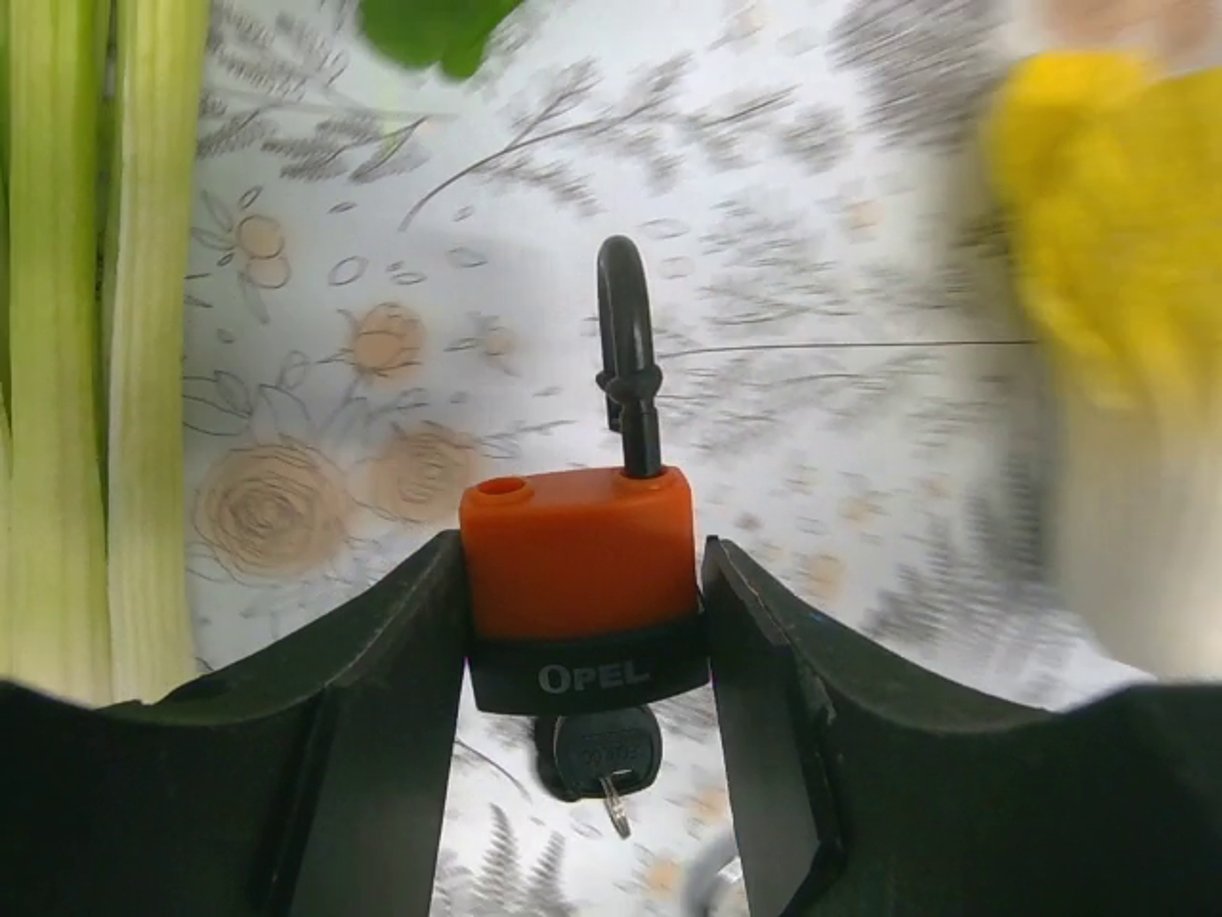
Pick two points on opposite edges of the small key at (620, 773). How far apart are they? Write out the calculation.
Actual size ~ 2.0 cm
Endpoints: (562, 781), (659, 768)
Size in pixels = sqrt((659 - 562)**2 + (781 - 768)**2) = 98 px
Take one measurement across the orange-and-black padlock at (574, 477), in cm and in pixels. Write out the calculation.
Actual size ~ 3.8 cm
Endpoints: (470, 487), (675, 468)
Size in pixels = sqrt((675 - 470)**2 + (487 - 468)**2) = 206 px
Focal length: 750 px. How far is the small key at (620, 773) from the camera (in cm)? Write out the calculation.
Distance from the camera = focal length * actual size / size in pixels = 750 * 2.0 / 98 = 15.3 cm
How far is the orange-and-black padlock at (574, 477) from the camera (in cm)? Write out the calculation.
Distance from the camera = focal length * actual size / size in pixels = 750 * 3.8 / 206 = 13.8 cm
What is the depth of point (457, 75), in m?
0.184
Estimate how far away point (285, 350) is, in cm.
19.2
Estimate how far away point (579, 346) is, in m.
0.213
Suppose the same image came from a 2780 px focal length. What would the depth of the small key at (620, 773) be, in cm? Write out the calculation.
Distance from the camera = focal length * actual size / size in pixels = 2780 * 2.0 / 98 = 56.7 cm
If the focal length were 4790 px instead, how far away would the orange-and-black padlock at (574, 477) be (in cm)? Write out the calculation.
Distance from the camera = focal length * actual size / size in pixels = 4790 * 3.8 / 206 = 88.4 cm
